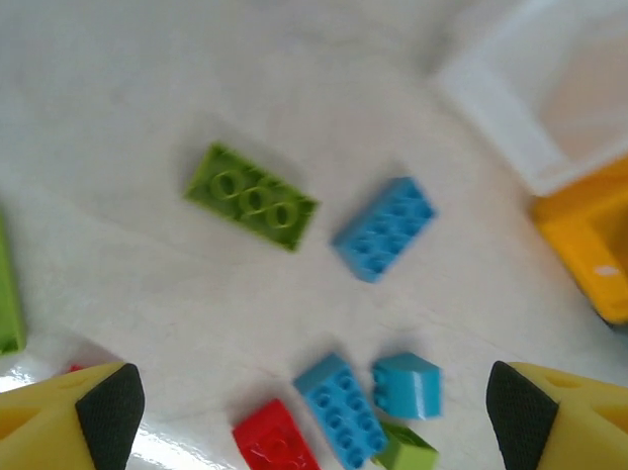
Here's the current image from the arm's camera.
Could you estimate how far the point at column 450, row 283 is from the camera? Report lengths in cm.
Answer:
28.5 cm
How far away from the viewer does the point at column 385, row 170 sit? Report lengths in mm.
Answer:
256 mm
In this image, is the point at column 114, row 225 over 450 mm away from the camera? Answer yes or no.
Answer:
No
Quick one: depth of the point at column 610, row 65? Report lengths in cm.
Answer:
27.6 cm
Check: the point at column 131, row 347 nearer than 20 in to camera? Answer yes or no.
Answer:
Yes
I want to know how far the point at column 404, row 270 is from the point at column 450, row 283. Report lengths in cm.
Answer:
4.3 cm
